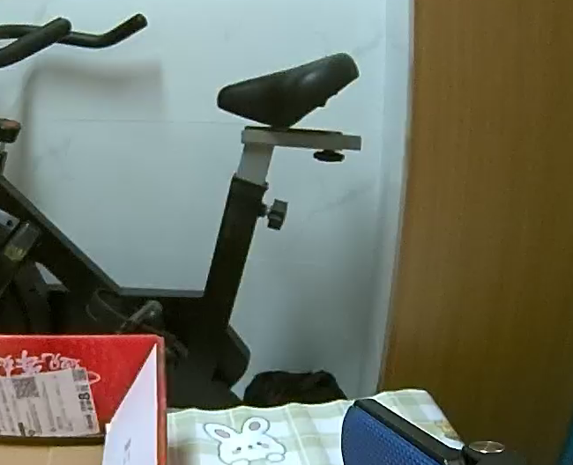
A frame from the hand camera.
**Question:** Report the depth value at the surface at <188, 251>.
**Answer:** 1.49 m

**Question:** Roughly how far is the surface at <188, 251> from the surface at <90, 43> in the actual scene?
**Answer:** 0.52 m

**Question:** Checking: how far is the surface at <90, 43> from my camera right now?
**Answer:** 1.31 m

**Question:** From where this photo was taken, how far away is the surface at <328, 283>?
**Answer:** 1.50 m

**Question:** Of the surface at <386, 356> and the surface at <349, 343>, which has the smaller depth?
**Answer:** the surface at <386, 356>

**Question:** Please report the distance between the lens and the surface at <22, 121>.
**Answer:** 1.44 m

